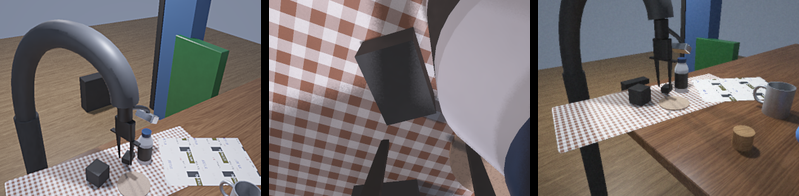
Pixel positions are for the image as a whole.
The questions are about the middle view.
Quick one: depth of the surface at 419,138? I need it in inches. ~6.6 inches
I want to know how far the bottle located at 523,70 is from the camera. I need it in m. ~0.034 meters
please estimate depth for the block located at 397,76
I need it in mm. ~122 millimeters
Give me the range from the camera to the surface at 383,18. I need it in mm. ~128 millimeters
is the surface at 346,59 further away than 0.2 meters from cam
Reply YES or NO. NO
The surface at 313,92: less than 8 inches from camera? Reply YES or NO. YES
